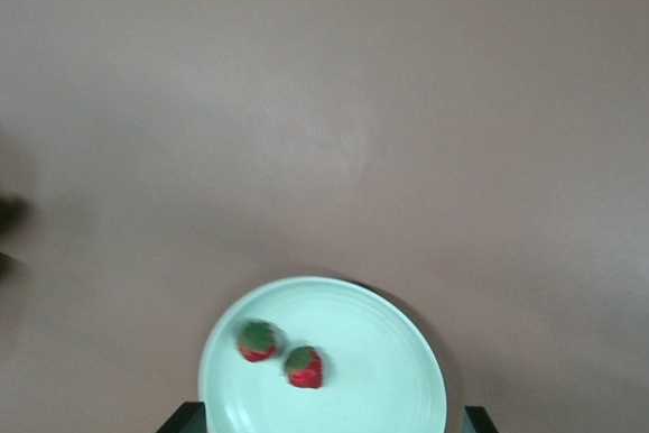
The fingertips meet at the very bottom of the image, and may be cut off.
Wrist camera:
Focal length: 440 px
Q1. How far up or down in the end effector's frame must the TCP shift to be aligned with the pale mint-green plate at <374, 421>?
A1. down: 8.5 centimetres

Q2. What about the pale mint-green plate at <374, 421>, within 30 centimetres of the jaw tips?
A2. yes

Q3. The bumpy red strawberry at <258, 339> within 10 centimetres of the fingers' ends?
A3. no

